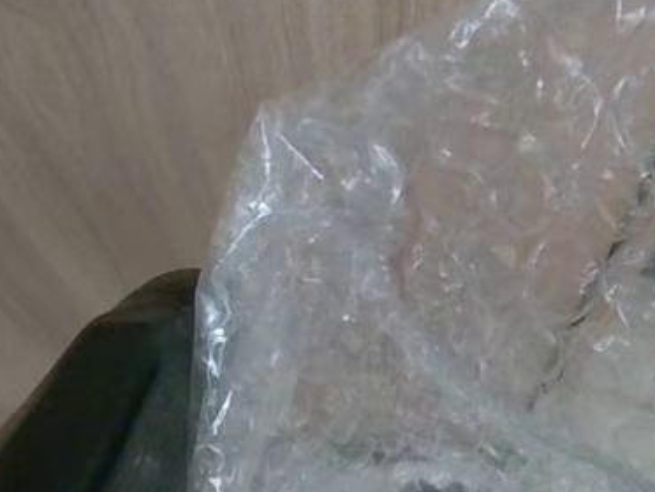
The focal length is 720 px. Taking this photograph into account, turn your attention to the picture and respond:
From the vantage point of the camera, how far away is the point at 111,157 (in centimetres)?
27.0

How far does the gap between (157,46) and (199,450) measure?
16.5 cm

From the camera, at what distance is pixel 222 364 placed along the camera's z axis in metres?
0.083

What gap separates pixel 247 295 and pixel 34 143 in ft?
0.694

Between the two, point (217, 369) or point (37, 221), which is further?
point (37, 221)

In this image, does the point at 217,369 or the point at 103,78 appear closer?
the point at 217,369

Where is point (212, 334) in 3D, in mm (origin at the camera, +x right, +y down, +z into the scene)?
(-13, 10, 82)

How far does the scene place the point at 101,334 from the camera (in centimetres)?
7.4

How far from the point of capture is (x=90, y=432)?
2.41 inches

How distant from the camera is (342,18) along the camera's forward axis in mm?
202

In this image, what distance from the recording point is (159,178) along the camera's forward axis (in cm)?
28.0

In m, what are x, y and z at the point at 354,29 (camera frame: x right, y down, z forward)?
(0.008, -0.062, 0.204)

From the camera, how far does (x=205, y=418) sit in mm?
82

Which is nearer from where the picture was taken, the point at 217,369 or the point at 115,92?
the point at 217,369

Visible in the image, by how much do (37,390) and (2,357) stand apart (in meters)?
0.459

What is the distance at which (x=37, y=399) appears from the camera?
65 millimetres
